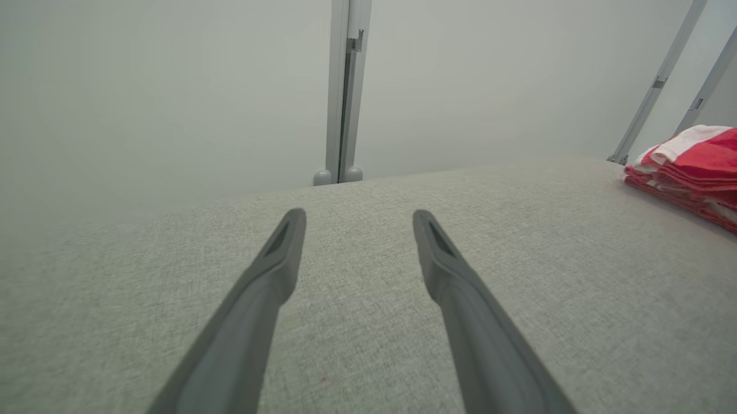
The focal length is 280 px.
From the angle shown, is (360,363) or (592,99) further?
(592,99)

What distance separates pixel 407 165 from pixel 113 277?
0.570 m

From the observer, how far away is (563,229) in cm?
24.8

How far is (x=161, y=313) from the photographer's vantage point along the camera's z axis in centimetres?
15.5

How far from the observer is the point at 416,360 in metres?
0.139

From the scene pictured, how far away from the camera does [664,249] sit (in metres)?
0.234

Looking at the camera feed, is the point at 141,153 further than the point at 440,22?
No

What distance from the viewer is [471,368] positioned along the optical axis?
0.198 feet

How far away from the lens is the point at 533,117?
0.756 meters

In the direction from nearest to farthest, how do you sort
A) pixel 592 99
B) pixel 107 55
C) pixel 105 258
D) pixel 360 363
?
pixel 360 363 → pixel 105 258 → pixel 107 55 → pixel 592 99

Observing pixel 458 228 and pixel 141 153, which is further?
pixel 141 153

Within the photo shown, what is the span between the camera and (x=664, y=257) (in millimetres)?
224

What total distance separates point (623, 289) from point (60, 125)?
0.666 m

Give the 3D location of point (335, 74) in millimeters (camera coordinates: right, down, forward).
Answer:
(-58, -217, 503)

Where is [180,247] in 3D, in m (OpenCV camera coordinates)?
(-0.140, 0.038, 0.208)

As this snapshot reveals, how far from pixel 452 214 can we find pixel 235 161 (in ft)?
1.344

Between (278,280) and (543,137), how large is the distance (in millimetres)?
925

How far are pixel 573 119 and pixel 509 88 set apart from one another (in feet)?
1.014

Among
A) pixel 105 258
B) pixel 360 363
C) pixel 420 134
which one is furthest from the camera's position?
pixel 420 134

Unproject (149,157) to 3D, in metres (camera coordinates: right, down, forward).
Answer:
(-0.354, -0.062, 0.450)

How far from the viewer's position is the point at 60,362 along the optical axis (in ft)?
0.414

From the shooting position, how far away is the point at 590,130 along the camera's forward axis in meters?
0.889

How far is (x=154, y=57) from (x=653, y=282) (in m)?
0.604
